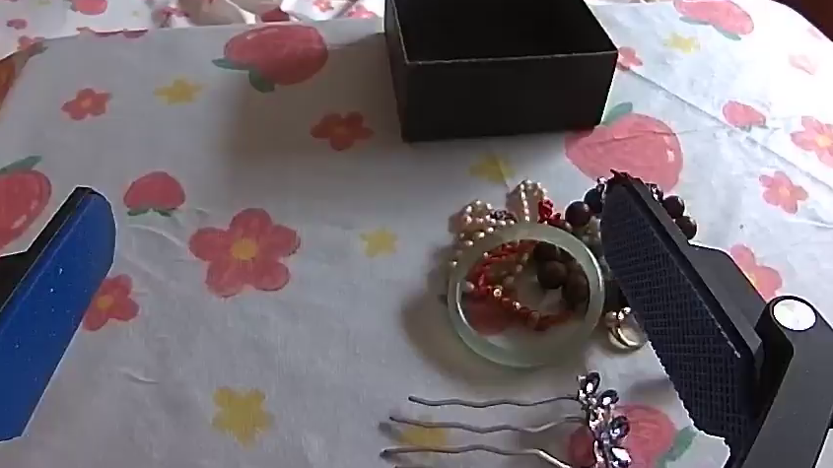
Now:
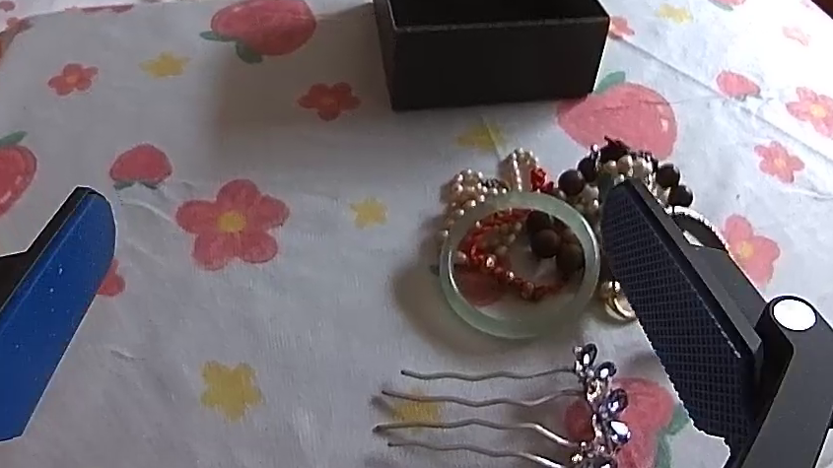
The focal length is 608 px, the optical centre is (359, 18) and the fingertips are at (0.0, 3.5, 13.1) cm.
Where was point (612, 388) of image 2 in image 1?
[614, 415]
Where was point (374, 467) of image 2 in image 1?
out of view
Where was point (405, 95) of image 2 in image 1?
[416, 126]
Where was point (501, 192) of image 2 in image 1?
[509, 223]
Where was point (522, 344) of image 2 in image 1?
[528, 372]
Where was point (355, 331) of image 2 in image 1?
[364, 358]
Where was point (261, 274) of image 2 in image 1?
[273, 301]
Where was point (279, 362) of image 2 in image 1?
[289, 387]
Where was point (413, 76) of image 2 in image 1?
[424, 107]
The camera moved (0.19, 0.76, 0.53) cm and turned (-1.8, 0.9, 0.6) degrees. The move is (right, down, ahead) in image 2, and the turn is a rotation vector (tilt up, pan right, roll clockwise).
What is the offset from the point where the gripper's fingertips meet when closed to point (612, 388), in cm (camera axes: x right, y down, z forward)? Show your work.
Same point in image 1: (614, 415)
Lens distortion: too large to triangulate
Depth by eye ≈ 19.9 cm
Right of the camera ≈ 10.4 cm
Down from the camera ≈ 15.2 cm
Offset = (right, down, depth) − fingertips = (10.4, 15.2, 19.9) − (0.0, 3.5, 13.1) = (10.4, 11.7, 6.8) cm
Is that point where the fingertips would close? no
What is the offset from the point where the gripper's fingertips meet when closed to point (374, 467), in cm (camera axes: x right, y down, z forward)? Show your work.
Same point in image 1: out of view, so can't triangulate
Depth by eye ≈ 17.8 cm
Right of the camera ≈ 0.5 cm
Down from the camera ≈ 16.5 cm
Offset = (right, down, depth) − fingertips = (0.5, 16.5, 17.8) − (0.0, 3.5, 13.1) = (0.5, 13.0, 4.7) cm
Is that point where the fingertips would close? no
